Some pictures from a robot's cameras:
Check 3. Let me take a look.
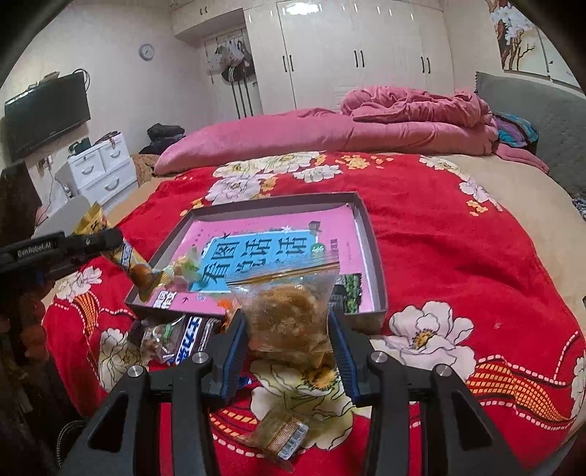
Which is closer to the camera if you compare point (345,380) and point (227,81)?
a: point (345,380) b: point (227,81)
a

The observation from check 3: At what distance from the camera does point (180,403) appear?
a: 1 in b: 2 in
b

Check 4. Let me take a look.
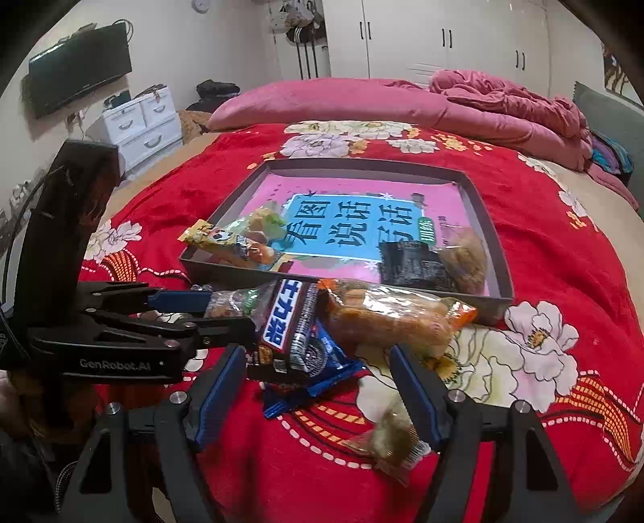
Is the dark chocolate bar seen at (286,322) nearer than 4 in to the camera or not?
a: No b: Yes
a

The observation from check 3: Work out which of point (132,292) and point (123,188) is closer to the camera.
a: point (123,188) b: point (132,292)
b

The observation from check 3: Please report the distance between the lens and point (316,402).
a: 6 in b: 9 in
a

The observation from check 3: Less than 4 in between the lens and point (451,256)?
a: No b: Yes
a

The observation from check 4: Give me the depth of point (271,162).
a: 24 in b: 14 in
b

